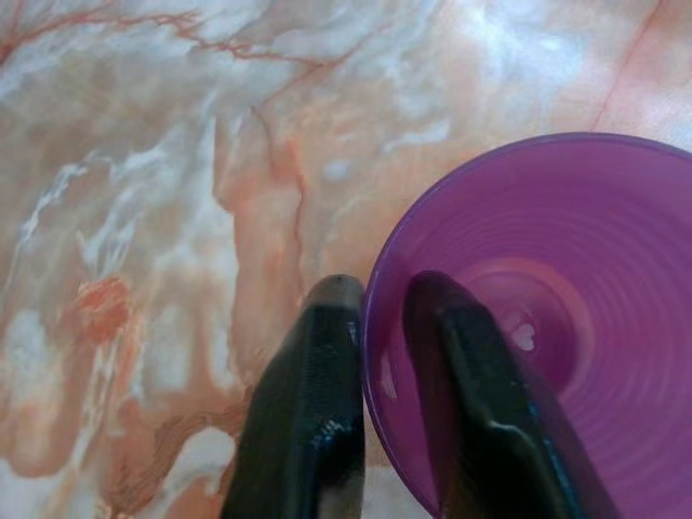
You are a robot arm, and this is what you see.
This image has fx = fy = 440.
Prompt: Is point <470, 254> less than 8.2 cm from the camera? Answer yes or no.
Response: no

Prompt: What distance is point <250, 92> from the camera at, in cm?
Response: It's roughly 24.7 cm from the lens.

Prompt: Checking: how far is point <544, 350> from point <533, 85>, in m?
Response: That's roughly 0.114 m.

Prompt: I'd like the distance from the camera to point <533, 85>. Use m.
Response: 0.187 m or so.

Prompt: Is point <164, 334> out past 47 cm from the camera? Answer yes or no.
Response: no

